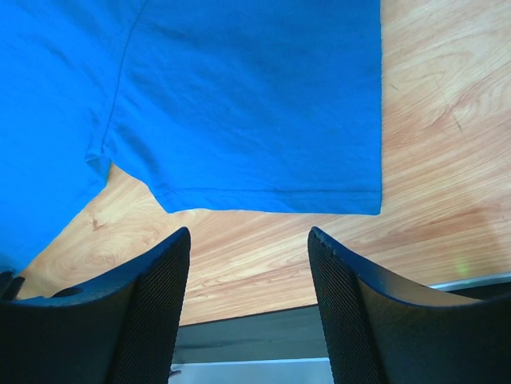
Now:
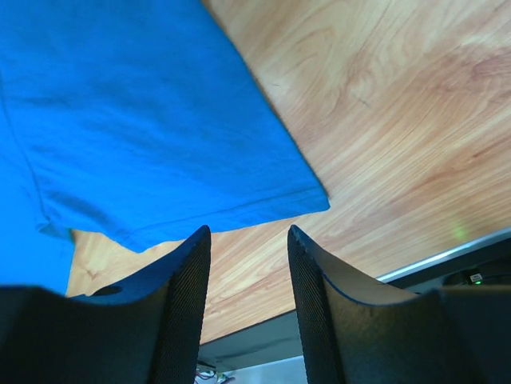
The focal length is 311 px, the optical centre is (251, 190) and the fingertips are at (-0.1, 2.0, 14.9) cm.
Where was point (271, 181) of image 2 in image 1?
[341, 174]
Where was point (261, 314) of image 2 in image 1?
[247, 307]
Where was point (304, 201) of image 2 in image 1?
[360, 201]
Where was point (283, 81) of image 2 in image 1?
[403, 86]
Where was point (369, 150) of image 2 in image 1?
[440, 169]
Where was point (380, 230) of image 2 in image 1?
[407, 247]
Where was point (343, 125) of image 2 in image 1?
[431, 141]
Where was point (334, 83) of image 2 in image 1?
[444, 102]
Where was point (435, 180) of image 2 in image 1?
[479, 212]
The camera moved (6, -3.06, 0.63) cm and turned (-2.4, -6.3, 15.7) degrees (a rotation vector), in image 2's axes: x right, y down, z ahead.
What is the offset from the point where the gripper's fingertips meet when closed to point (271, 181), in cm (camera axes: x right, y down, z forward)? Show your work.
Same point in image 1: (341, 174)
Lens distortion: small
Without the rotation = (341, 174) rotated by (2.4, 6.3, -15.7) degrees = (370, 131)
Disparity in x = 370 - 271 = 99 px
Pixels from centre = 370 - 251 = 119 px
Depth = (focal length * move right - pixels from centre * move ahead) / disparity = (311 * 6 - 119 * 0.63) / 99 = (1866 - 74.97) / 99 = 1791.03 / 99 = 18.1 cm
Right of the camera = (x - centre x) * depth / focal length = (271 - 251) * 18.1 / 311 = 1.2 cm
Down from the camera = (y - centre y) * depth / focal length = (181 - 190) * 18.1 / 311 = -0.5 cm
From the fingertips = (right, down, depth) - fingertips = (1.2, -0.5, 18.1) - (-0.1, 2.0, 14.9) = (1.3, -2.5, 3.2) cm
Is that point where the fingertips would close? no
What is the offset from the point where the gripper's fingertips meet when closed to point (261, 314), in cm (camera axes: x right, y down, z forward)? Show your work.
Same point in image 1: (247, 307)
Lens distortion: small
Without the rotation = (247, 307) rotated by (2.4, 6.3, -15.7) degrees = (311, 286)
Disparity in x = 311 - 261 = 50 px
Pixels from centre = 311 - 251 = 60 px
Depth = (focal length * move right - pixels from centre * move ahead) / disparity = (311 * 6 - 60 * 0.63) / 50 = (1866 - 37.8) / 50 = 1828.2 / 50 = 36.6 cm
Right of the camera = (x - centre x) * depth / focal length = (261 - 251) * 36.6 / 311 = 1.2 cm
Down from the camera = (y - centre y) * depth / focal length = (314 - 190) * 36.6 / 311 = 14.6 cm
From the fingertips = (right, down, depth) - fingertips = (1.2, 14.6, 36.6) - (-0.1, 2.0, 14.9) = (1.3, 12.6, 21.7) cm
Is that point where the fingertips would close? no
